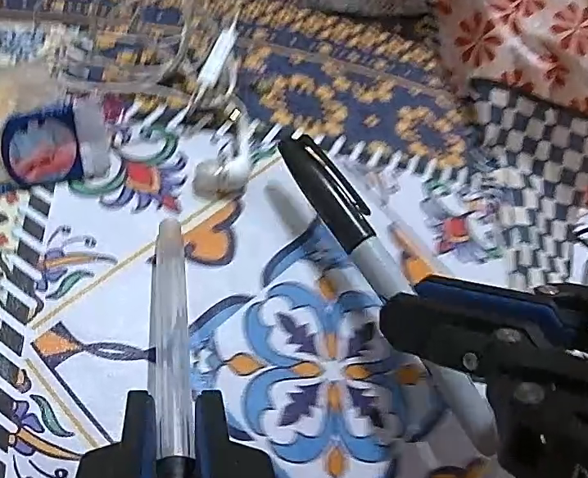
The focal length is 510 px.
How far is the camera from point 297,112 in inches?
8.97

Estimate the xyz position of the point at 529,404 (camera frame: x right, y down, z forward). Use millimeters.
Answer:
(51, 32, 93)

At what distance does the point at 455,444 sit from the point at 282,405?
0.070m

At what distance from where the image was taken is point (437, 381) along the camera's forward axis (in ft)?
0.510

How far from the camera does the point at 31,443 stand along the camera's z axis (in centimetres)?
11.9

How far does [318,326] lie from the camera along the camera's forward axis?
0.173 meters

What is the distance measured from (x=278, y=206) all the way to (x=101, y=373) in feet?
0.302

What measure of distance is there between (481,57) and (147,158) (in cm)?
26.8

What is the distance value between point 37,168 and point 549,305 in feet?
0.571

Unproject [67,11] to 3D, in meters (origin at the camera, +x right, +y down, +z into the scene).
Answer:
(-0.108, -0.119, 0.218)

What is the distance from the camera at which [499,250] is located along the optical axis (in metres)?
0.230

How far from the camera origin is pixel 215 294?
0.165 m

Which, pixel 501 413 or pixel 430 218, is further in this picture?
pixel 430 218

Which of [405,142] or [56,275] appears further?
[405,142]

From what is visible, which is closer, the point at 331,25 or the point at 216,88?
the point at 216,88

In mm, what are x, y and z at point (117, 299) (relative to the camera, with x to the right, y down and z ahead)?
(-56, 19, 152)

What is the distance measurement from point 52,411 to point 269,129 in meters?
0.144

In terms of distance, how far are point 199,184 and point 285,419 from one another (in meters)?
0.091

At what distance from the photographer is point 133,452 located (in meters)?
0.087

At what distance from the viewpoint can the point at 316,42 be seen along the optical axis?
26.7 centimetres

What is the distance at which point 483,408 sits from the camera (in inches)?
5.85

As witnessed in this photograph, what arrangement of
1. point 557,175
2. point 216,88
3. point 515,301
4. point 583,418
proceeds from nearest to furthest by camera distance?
1. point 583,418
2. point 515,301
3. point 216,88
4. point 557,175

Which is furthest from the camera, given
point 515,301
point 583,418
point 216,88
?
point 216,88
